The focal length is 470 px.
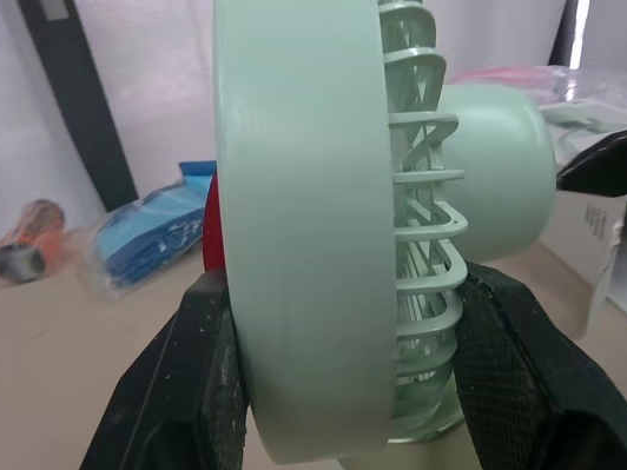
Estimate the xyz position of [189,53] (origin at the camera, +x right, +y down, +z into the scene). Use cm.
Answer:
(-19.6, -28.7, 74.4)

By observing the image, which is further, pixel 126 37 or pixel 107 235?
pixel 126 37

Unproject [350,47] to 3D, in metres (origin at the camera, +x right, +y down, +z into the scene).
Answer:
(0.006, -0.028, 0.071)

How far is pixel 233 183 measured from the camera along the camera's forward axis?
6.8 cm

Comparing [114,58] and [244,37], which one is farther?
[114,58]

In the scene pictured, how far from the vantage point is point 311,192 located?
6.7 centimetres

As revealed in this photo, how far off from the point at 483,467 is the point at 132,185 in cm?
74.0

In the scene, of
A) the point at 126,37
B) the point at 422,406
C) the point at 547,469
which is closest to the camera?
the point at 547,469

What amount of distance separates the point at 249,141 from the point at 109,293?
43.2 centimetres

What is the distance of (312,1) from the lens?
7.3 cm

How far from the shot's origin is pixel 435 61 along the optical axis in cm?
7.8

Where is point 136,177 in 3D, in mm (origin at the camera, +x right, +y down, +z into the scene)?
(-285, -93, 757)

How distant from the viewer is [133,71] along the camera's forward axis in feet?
2.328

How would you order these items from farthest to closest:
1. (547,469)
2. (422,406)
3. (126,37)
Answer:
(126,37) > (422,406) > (547,469)

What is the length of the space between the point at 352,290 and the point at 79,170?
0.733m

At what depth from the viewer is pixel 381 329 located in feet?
0.231

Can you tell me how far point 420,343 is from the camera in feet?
0.258

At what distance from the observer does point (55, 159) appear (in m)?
0.681

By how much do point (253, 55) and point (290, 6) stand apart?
0.034ft

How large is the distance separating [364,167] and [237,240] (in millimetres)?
21

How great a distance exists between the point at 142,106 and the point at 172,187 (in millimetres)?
258

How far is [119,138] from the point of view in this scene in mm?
705

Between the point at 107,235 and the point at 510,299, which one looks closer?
the point at 510,299
